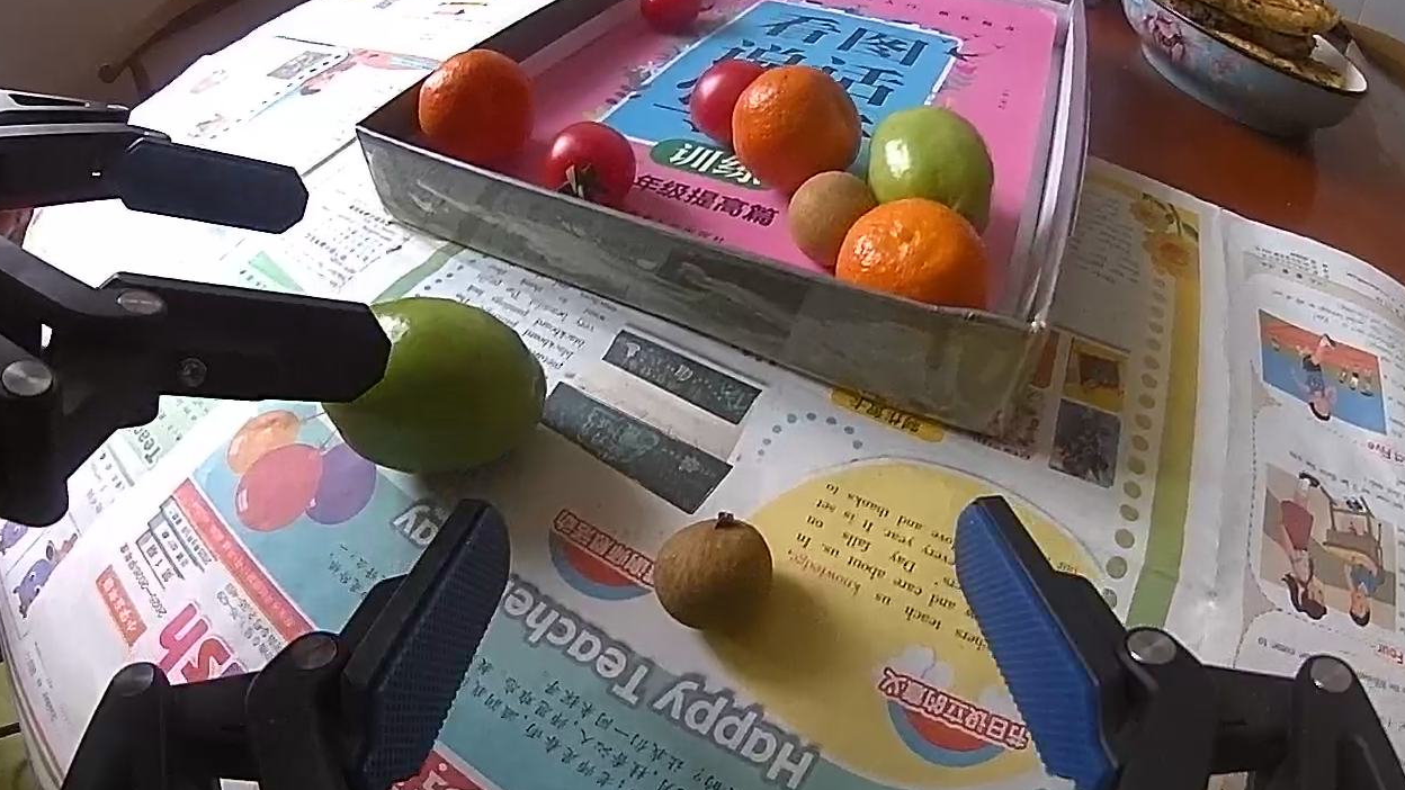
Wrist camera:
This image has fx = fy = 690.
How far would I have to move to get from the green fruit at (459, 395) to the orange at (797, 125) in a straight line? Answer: Approx. 12 cm.
